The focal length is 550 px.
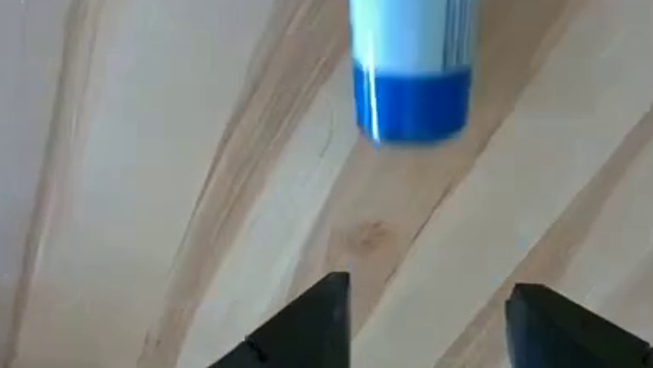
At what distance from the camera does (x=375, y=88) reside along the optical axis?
0.491 ft

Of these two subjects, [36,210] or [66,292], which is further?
[66,292]

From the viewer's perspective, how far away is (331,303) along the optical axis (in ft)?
0.296

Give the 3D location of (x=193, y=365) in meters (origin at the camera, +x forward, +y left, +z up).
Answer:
(0.273, 0.065, -0.090)

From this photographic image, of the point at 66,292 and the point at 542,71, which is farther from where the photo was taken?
the point at 66,292

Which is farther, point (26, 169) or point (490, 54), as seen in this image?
point (26, 169)

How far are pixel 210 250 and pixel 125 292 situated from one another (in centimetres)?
4.8

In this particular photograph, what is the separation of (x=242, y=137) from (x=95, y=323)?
12.5cm

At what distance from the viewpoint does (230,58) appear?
18.6 centimetres

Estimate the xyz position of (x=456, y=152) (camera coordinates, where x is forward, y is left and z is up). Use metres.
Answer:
(0.198, -0.048, 0.011)

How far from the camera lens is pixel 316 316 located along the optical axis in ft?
0.277

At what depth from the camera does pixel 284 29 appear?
17.9 centimetres

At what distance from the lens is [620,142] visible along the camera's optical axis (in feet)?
0.624

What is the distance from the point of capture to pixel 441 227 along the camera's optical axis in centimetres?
21.7

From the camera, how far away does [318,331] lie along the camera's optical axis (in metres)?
0.078

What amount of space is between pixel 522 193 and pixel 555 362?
0.444 ft

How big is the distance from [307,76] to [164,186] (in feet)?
0.238

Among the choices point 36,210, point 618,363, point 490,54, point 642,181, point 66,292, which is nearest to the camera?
point 618,363

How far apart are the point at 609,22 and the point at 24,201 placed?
22.3 cm

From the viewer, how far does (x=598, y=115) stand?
0.185 m

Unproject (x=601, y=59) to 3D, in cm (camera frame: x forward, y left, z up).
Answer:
(17.5, -9.2, 4.2)

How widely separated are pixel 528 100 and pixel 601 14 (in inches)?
1.38

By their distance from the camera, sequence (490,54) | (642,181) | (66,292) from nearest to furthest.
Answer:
(490,54), (642,181), (66,292)
